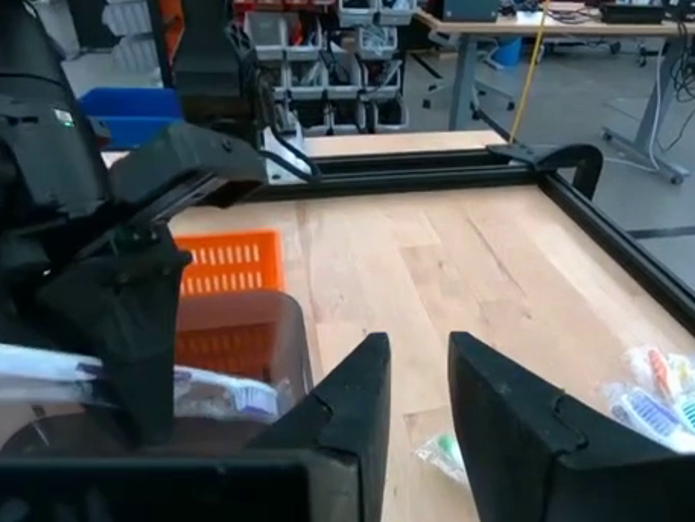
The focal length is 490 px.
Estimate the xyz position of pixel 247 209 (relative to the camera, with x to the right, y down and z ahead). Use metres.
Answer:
(-0.109, -0.056, 0.545)

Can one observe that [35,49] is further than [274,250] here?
No

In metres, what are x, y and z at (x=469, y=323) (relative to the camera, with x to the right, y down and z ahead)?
(0.099, 0.051, 0.397)

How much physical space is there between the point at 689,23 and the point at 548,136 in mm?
951

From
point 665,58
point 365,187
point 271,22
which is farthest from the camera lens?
point 665,58

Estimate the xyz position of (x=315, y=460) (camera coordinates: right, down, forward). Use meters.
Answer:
(-0.002, 0.014, 0.035)

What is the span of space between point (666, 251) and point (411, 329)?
6.657 feet

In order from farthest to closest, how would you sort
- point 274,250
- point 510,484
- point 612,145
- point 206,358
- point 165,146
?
point 612,145
point 274,250
point 206,358
point 165,146
point 510,484

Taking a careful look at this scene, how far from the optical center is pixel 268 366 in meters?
0.330

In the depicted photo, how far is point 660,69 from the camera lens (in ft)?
8.029

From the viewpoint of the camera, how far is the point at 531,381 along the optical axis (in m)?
0.077

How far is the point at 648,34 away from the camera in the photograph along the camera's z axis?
6.736 feet

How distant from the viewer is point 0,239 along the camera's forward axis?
0.176 m

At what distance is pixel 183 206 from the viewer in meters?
0.196

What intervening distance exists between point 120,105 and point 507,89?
261.4cm

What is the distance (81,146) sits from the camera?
0.616 feet

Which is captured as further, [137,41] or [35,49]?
[137,41]

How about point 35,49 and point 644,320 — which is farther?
point 644,320

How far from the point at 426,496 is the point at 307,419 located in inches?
9.65

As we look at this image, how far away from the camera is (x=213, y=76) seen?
0.472m

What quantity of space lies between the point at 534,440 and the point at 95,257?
0.570ft

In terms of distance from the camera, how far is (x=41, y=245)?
0.185 meters

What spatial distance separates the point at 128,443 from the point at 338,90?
81.07 inches
